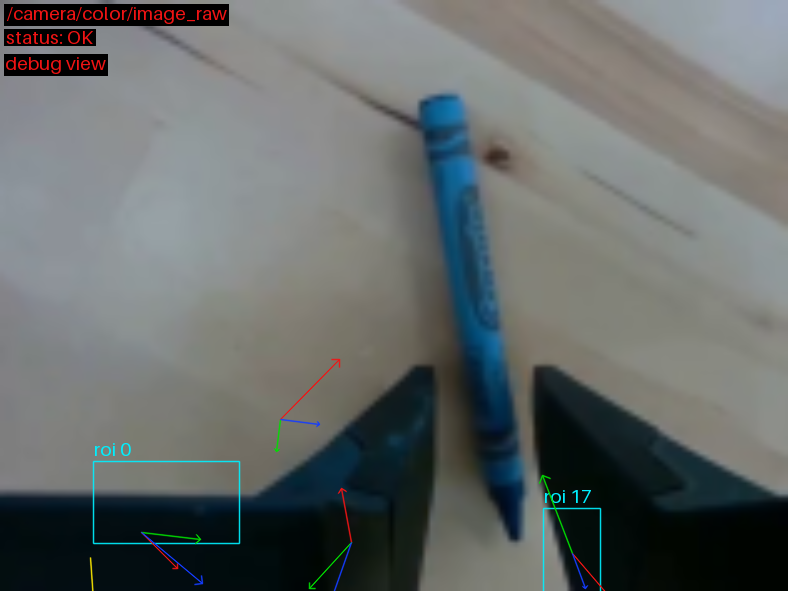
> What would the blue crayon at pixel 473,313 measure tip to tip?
9.2 centimeters
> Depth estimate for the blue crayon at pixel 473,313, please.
10.4 centimeters
